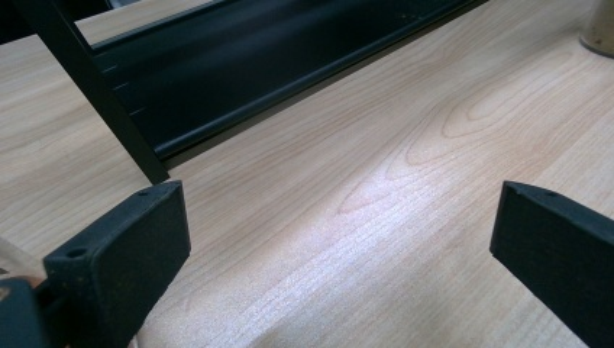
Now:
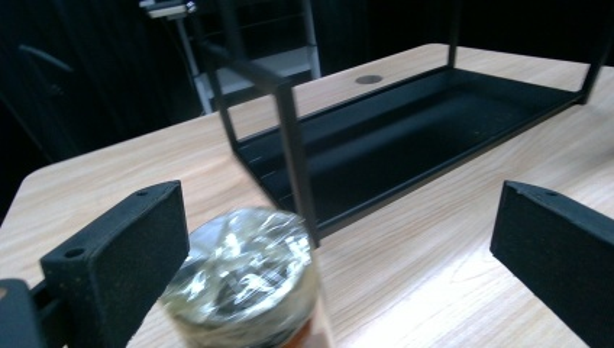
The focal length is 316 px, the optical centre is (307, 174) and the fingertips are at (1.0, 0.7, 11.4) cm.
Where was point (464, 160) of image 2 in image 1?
[385, 51]
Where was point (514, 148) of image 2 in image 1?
[450, 33]
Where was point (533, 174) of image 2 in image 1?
[468, 63]
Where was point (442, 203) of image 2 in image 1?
[347, 107]
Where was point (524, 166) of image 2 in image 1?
[458, 53]
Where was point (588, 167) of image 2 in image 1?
[535, 49]
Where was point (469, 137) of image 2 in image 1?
[394, 21]
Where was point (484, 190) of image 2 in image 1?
[404, 86]
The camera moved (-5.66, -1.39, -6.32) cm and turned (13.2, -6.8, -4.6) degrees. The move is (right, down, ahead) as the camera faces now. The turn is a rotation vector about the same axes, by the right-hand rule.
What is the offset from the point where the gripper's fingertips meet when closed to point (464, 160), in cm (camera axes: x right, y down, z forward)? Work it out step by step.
Match in image 1: (385, 51)
Lens distortion: small
Corrected for the turn = (385, 51) rotated by (-13.2, 6.8, 4.6) degrees = (427, 134)
Shift in x = 427 - 464 = -37 px
Pixels from centre = 427 - 307 = 120 px
Depth = (focal length * move right - pixels from centre * move ahead) / shift = (316 * (-5.66) - 120 * (-6.32)) / (-37) = (-1788.56 - (-758.4)) / (-37) = -1030.16 / (-37) = 27.8 cm
Right of the camera = (x - centre x) * depth / focal length = (464 - 307) * 27.8 / 316 = 13.8 cm
Down from the camera = (y - centre y) * depth / focal length = (160 - 174) * 27.8 / 316 = -1.2 cm
Offset = (right, down, depth) - fingertips = (13.8, -1.2, 27.8) - (1.0, 0.7, 11.4) = (12.8, -1.9, 16.4) cm
Between the fingers? no
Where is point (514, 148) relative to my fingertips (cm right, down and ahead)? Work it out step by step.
Match in image 1: (450, 33)
Lens distortion: small
Corrected for the turn = (450, 33) rotated by (-13.2, 6.8, 4.6) degrees = (494, 120)
Shift in y = 120 - 148 = -28 px
Pixels from centre = 120 - 174 = -54 px
Depth = (focal length * move down - pixels from centre * move ahead) / shift = (316 * (-1.39) - (-54) * (-6.32)) / (-28) = (-439.24 - 341.28) / (-28) = -780.52 / (-28) = 27.9 cm
Right of the camera ~ 18.5 cm
Down from the camera ~ -2.3 cm
Offset = (right, down, depth) - fingertips = (18.5, -2.3, 27.9) - (1.0, 0.7, 11.4) = (17.5, -3.0, 16.5) cm
Between the fingers? no
